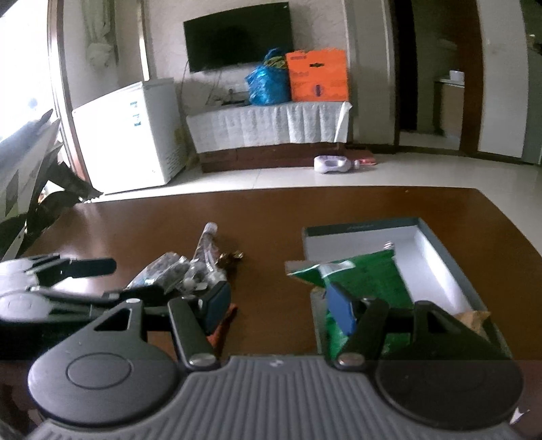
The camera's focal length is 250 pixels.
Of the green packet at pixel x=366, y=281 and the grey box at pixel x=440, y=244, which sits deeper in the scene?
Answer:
The grey box, by depth.
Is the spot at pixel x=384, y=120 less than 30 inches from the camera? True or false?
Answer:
False.
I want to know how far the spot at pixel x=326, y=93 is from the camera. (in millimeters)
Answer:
1577 millimeters from the camera.
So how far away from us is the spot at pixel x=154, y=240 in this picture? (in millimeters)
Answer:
About 425 millimeters.
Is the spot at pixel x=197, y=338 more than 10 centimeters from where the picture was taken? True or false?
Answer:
False.
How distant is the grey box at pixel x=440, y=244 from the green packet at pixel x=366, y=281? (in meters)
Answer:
Roughly 0.148 meters in a straight line.
